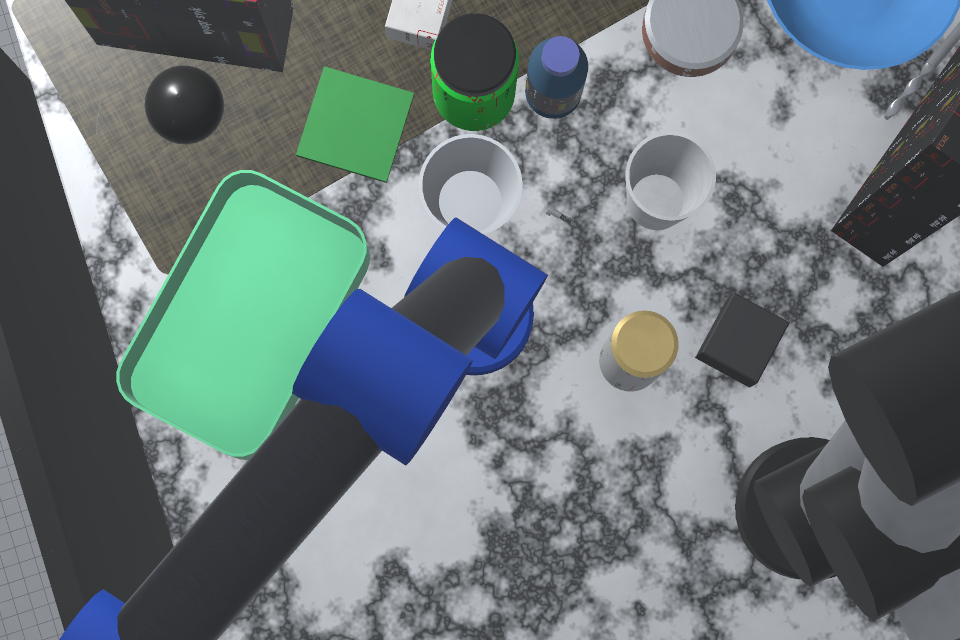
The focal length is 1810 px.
Can you tell how far pixel <185, 279> is from the camera? Roughly is fine.
=> 1.6 m
Looking at this photo, is the ball at pixel <184, 104> or pixel <132, 467> farther from where the picture was taken?
=> pixel <132, 467>
From this vantage point, how far off is the can at pixel <638, 351>? Roughly is fine.
=> 1.4 m
